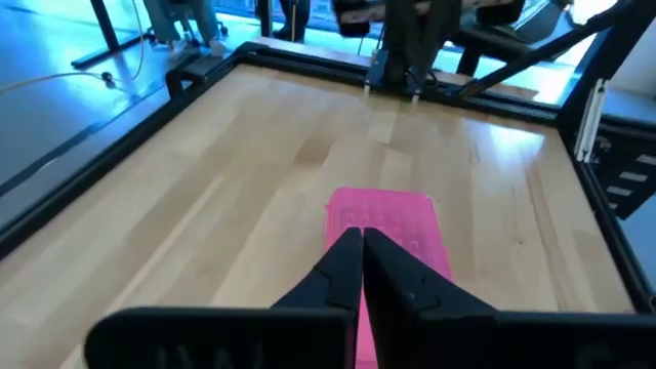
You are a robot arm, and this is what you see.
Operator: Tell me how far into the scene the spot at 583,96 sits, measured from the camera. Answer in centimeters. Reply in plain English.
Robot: The depth of the spot at 583,96 is 63.0 cm.
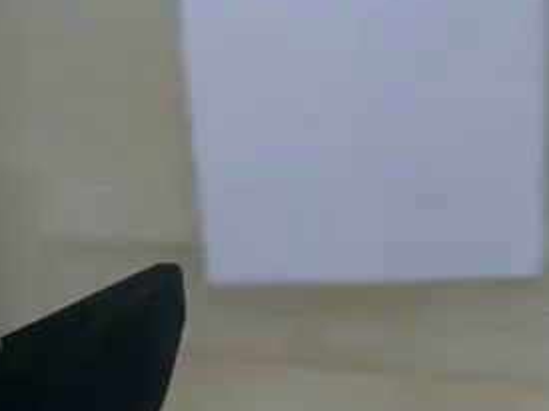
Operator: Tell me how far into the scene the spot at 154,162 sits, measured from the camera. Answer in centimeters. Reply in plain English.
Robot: The depth of the spot at 154,162 is 16.5 cm.
